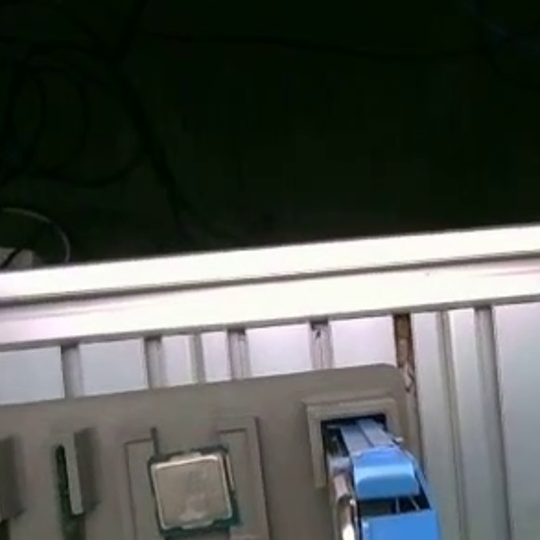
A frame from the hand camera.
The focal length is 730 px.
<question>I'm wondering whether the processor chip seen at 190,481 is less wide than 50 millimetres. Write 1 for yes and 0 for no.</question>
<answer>1</answer>
